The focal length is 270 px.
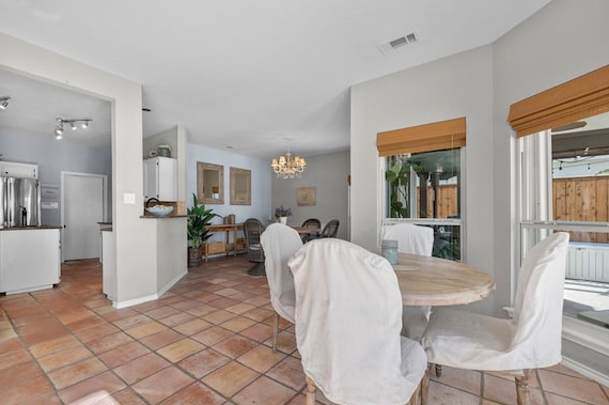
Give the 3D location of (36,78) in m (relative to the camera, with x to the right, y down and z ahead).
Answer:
(-2.47, -1.14, 2.38)

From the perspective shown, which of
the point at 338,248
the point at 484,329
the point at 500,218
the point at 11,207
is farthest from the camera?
the point at 11,207

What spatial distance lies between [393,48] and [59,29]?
2831 millimetres

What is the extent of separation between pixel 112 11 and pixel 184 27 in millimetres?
487

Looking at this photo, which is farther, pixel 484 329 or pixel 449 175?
pixel 449 175

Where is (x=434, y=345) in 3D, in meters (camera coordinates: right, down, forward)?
(0.62, 0.70, 1.30)

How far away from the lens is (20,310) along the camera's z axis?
262cm

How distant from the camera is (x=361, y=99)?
3218 mm

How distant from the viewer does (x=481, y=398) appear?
155 cm

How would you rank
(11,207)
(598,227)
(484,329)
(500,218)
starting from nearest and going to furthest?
(484,329), (598,227), (500,218), (11,207)

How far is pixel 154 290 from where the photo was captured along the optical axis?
10.0ft

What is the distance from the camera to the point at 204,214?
5123 mm

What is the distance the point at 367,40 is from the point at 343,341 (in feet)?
7.95

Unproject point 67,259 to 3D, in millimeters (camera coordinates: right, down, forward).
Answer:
(-4897, 1177, 5228)

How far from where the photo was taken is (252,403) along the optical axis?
143cm

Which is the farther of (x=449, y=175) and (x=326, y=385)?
(x=449, y=175)

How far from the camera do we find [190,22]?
6.87ft

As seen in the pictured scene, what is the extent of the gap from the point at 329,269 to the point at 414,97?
2.52 meters

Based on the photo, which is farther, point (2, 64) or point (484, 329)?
point (2, 64)

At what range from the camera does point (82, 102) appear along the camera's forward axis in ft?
11.2

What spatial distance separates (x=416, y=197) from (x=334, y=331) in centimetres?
241

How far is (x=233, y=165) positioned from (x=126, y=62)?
13.8ft

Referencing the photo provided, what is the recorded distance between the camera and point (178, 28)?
7.04 ft
